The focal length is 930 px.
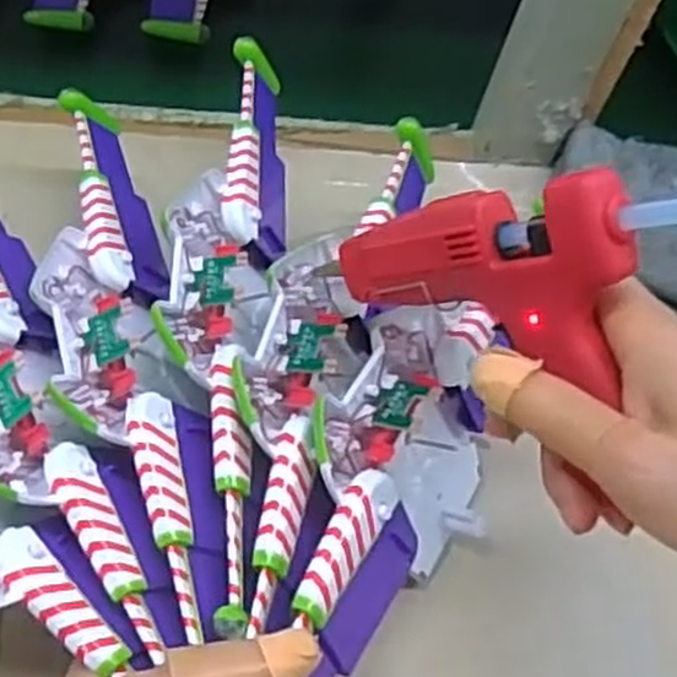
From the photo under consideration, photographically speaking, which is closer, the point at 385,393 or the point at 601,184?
the point at 601,184

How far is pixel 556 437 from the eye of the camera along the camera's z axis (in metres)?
0.317

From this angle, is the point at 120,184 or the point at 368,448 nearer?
the point at 368,448

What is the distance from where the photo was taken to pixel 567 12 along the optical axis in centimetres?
49.4

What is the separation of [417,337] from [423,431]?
41mm

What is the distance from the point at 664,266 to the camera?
0.551 metres

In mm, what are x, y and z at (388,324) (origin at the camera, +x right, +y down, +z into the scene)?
(20, -6, 407)

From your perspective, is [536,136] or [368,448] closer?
[368,448]

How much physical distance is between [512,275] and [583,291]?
25 millimetres

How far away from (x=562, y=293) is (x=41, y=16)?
409 millimetres

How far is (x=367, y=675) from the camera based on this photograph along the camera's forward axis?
0.400m

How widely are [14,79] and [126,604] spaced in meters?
0.385

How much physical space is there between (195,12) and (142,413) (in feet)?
1.094

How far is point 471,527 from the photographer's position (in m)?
0.427

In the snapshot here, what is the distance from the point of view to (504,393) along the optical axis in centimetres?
32.6

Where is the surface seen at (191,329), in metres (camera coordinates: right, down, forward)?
(-0.063, -0.004, 0.393)

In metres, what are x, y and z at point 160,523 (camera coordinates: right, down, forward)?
(-0.069, 0.071, 0.354)

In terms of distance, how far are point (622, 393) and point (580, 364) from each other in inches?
0.62

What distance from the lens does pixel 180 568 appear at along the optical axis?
13.76 inches

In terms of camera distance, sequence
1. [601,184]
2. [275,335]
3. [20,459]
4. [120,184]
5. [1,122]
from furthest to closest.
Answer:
[1,122] → [120,184] → [275,335] → [20,459] → [601,184]

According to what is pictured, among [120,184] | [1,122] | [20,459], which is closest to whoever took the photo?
[20,459]

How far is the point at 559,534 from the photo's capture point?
1.492 ft

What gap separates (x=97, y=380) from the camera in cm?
38.5
